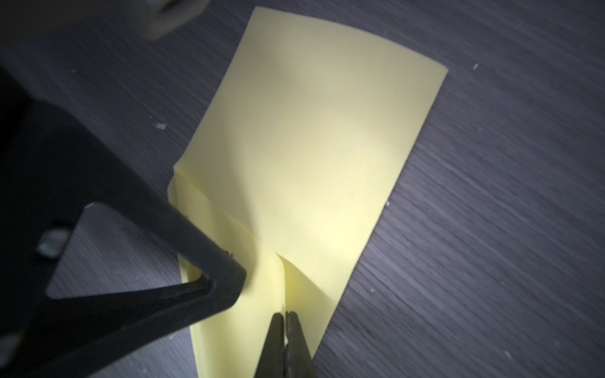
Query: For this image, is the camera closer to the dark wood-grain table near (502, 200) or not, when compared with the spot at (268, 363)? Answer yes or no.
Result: No
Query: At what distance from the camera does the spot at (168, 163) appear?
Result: 0.113 m
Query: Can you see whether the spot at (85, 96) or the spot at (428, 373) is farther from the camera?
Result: The spot at (85, 96)
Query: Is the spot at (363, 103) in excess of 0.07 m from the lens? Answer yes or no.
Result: Yes
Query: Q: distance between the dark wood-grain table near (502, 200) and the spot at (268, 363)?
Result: 0.107 m
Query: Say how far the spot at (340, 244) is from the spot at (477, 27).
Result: 0.114 m
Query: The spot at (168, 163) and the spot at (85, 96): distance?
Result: 0.070 m
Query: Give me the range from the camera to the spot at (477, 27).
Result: 0.110 m
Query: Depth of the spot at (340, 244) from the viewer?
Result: 0.099 m
